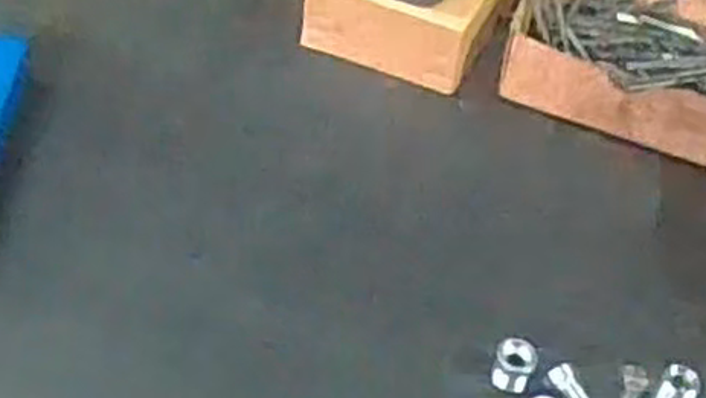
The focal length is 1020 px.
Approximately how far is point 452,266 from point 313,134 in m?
0.13

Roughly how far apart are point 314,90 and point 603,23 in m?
0.21

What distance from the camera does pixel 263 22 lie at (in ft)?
2.46

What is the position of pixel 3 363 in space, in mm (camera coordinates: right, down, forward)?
(-176, 83, 502)

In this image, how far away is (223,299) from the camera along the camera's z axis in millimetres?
554

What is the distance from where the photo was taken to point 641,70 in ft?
2.30

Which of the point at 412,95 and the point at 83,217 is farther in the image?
the point at 412,95

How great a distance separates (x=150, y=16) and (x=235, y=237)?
23.5 centimetres

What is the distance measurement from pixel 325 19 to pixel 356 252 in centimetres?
19.7

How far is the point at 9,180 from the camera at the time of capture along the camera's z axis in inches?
23.60

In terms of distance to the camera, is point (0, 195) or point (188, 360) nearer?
point (188, 360)

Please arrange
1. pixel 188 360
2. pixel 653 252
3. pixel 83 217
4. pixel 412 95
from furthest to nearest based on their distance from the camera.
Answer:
pixel 412 95, pixel 653 252, pixel 83 217, pixel 188 360

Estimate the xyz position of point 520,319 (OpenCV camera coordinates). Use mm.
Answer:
(94, 68, 591)

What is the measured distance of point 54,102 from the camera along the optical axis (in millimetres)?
668

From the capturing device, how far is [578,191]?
26.40 inches

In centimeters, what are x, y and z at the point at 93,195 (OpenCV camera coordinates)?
(-15.4, -0.2, 59.5)

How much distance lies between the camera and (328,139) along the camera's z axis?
26.04 inches

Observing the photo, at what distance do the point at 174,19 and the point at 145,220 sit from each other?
21.2 cm

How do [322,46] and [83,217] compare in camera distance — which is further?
[322,46]

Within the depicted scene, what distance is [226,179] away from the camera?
617 mm

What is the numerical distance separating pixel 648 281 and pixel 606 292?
0.092 feet

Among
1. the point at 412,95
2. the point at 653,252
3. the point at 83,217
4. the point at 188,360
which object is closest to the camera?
the point at 188,360

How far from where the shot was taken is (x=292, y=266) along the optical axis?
0.58m
